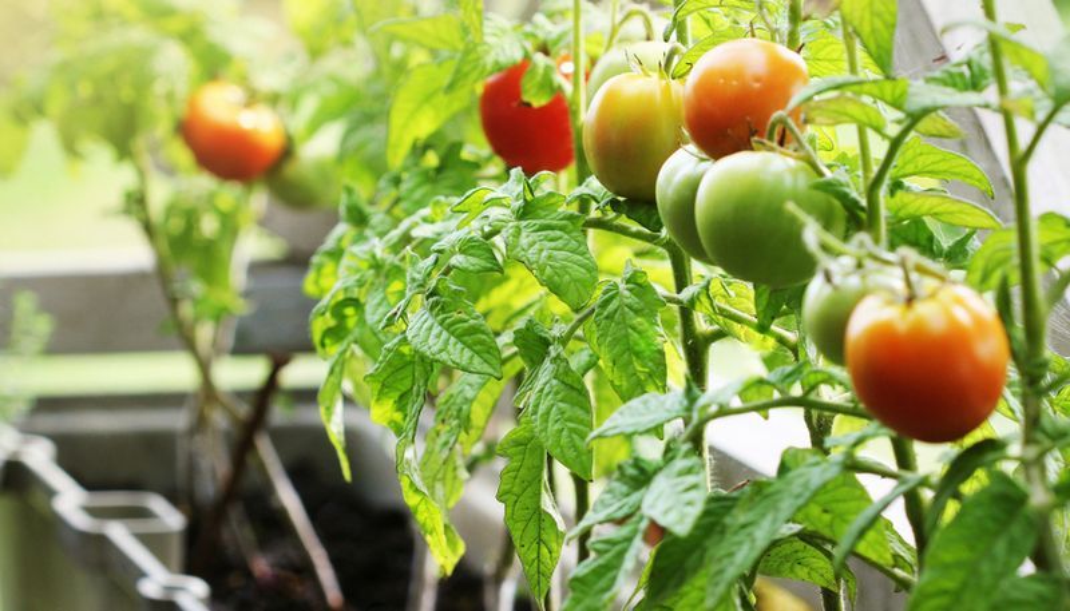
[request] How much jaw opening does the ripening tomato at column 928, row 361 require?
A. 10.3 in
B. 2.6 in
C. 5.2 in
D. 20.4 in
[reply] B.
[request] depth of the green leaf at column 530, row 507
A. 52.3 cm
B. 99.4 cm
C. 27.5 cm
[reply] B.
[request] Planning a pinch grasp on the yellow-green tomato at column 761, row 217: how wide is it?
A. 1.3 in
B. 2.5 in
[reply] B.
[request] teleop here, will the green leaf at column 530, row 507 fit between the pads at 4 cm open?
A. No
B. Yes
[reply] B.
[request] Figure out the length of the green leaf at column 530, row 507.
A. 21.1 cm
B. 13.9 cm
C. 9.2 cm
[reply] C.
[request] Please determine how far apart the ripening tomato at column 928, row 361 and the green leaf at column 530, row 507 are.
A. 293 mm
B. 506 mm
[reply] A.
